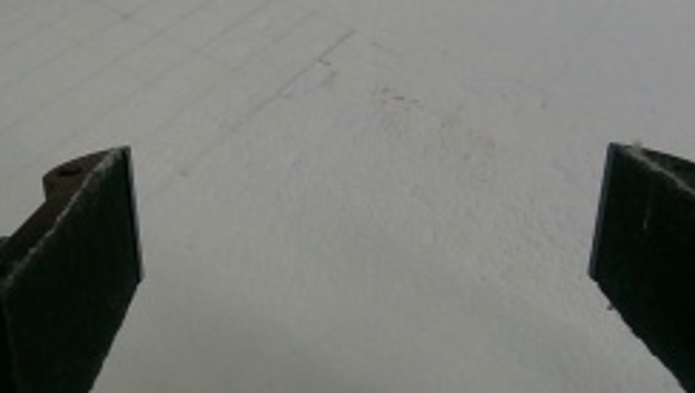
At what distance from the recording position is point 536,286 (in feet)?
0.556

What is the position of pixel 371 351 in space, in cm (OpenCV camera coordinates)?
(0.5, 3.7, 15.4)

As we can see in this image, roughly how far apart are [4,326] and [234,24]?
0.196m

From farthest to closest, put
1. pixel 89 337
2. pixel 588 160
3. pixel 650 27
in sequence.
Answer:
pixel 650 27
pixel 588 160
pixel 89 337

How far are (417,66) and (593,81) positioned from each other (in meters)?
0.064

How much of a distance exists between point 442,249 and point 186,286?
2.77 inches

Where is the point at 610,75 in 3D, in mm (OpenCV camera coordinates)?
(96, -45, 233)

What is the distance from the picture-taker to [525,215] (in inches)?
7.30

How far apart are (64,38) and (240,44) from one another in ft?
0.224

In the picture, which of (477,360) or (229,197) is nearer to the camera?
(477,360)

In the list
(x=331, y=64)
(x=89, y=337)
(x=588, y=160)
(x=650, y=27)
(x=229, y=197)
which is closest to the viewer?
(x=89, y=337)

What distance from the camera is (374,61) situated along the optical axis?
0.751 ft

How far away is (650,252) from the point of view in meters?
0.089

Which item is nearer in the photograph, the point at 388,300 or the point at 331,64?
the point at 388,300

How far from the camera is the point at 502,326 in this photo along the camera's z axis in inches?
6.35

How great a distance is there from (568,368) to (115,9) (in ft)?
0.678

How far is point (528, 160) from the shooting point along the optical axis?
200mm

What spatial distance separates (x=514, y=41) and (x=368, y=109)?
0.073m

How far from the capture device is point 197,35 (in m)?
0.233

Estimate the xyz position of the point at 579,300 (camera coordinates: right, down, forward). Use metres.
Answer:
(0.060, 0.027, 0.168)

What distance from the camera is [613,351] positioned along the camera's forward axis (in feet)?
0.522

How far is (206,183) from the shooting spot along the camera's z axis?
7.27 inches

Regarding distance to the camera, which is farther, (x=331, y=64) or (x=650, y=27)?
(x=650, y=27)
